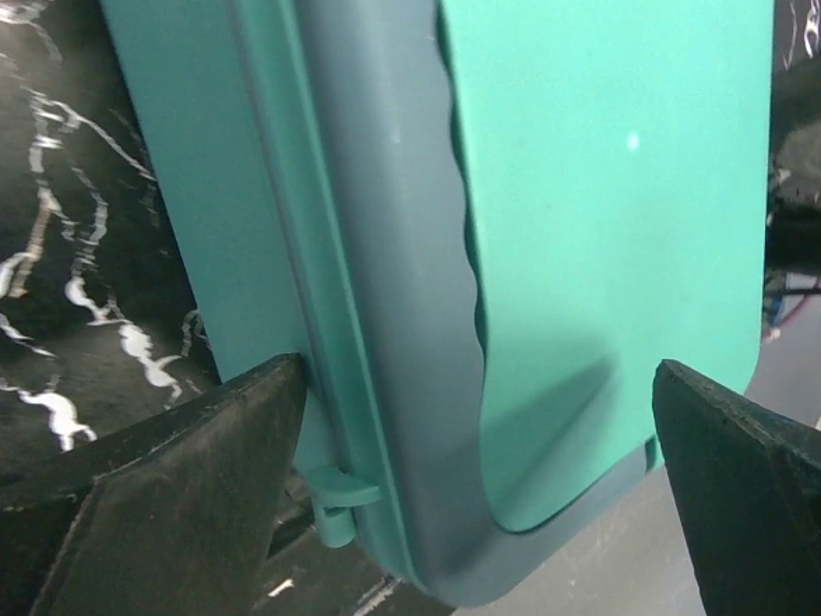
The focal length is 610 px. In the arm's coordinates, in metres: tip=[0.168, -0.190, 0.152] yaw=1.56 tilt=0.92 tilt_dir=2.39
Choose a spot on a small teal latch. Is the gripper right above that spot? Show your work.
Small teal latch: at (342, 492)
Where the gripper would land: (476, 366)
Offset right in the picture: about -0.038 m
Offset up in the picture: about -0.019 m
Picture right, in the arm's axes = (cos(yaw), sin(yaw)) = (cos(1.56), sin(1.56)) = (0.011, 1.000)
Picture up, in the arm's axes = (-sin(yaw), cos(yaw)) = (-1.000, 0.011)
Move = offset right * picture right + offset up * picture up = -0.038 * (0.011, 1.000) + (-0.019) * (-1.000, 0.011) = (0.019, -0.038) m
Goal = tip + move = (0.168, -0.190) + (0.019, -0.038) = (0.187, -0.228) m
Length of the move = sqrt(0.019^2 + (-0.038)^2) = 0.042 m
Lined up (within 0.02 m)? 0.042 >= 0.02, so no
